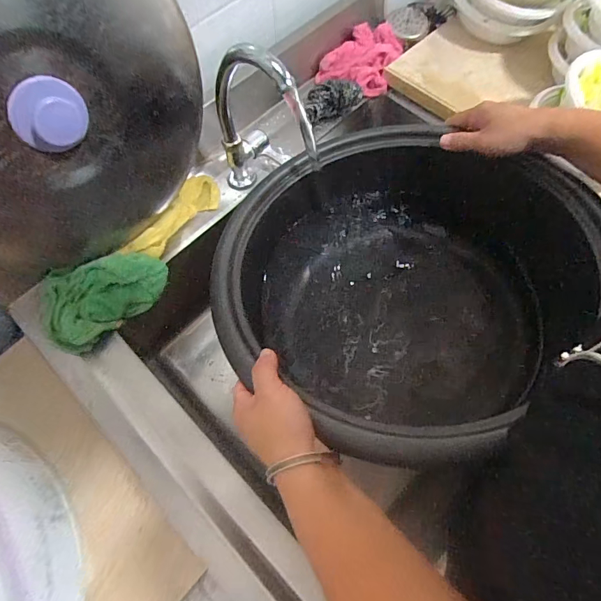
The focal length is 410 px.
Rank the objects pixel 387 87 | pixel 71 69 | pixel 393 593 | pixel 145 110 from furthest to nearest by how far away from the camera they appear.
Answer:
1. pixel 387 87
2. pixel 145 110
3. pixel 71 69
4. pixel 393 593

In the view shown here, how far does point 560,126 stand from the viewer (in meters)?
0.377

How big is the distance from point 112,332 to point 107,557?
0.224 metres

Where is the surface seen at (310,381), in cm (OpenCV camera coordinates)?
(1.2, 9.9, 50.3)

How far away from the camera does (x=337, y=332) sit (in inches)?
20.46

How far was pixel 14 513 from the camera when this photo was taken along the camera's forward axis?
0.309 metres

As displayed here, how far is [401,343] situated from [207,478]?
0.891 feet

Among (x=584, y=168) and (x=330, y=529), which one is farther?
(x=584, y=168)

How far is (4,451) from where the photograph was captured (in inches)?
13.97

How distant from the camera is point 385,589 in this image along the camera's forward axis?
0.746ft

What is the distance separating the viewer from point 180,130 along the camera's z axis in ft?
1.508

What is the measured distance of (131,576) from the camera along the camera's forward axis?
385mm

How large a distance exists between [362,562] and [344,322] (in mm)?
311

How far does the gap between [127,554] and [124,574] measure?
0.017 meters

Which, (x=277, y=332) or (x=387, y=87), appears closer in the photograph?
(x=277, y=332)

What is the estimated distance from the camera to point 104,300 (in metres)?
0.471

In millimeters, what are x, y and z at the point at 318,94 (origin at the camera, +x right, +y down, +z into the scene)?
(25, -285, 566)

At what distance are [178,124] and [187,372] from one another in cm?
35.1

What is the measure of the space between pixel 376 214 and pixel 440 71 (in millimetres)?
254

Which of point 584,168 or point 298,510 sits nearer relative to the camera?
point 298,510

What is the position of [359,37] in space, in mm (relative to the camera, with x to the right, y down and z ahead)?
(88, -393, 610)

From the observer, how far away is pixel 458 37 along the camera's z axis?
621 mm

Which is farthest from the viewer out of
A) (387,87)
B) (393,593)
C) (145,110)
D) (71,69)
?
(387,87)
